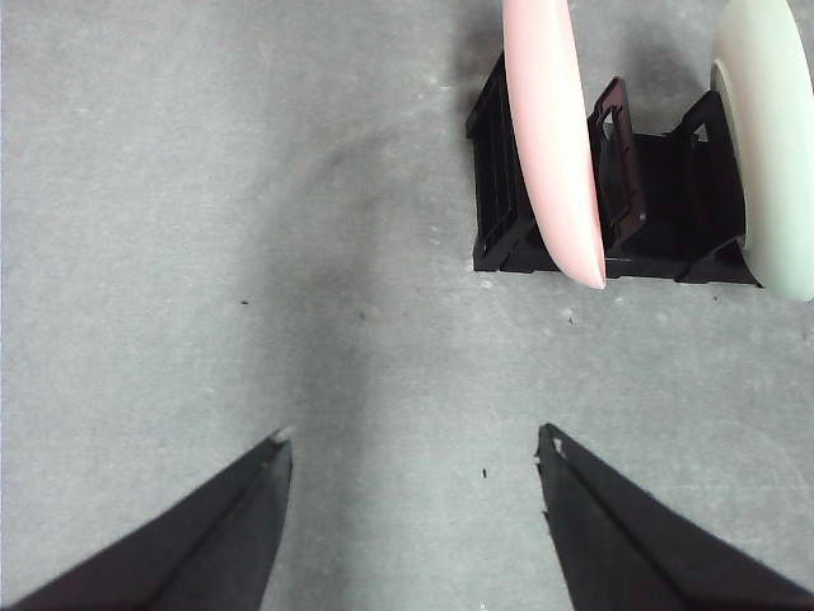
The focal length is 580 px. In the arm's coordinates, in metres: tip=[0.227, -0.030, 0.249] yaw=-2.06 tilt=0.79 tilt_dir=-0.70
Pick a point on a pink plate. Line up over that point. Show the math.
Pink plate: pixel (550, 134)
Where the gripper would land: (338, 517)
Gap right in the image ≈ 0.081 m
Gap up in the image ≈ 0.162 m
Image right, in the arm's axes = (cos(yaw), sin(yaw)) = (cos(-2.06), sin(-2.06)) = (-0.470, -0.883)
Image up, in the arm's axes = (-sin(yaw), cos(yaw)) = (0.883, -0.470)
Move = gap right × image right + gap up × image up = 0.081 × (-0.470, -0.883) + 0.162 × (0.883, -0.470) = (0.105, -0.148) m
Target = tip + move = (0.227, -0.030) + (0.105, -0.148) = (0.332, -0.178) m
Distance to move = √(0.105² + (-0.148)²) = 0.181 m
Lined up to begin with (within 0.02 m)? 0.181 ≥ 0.02, so no
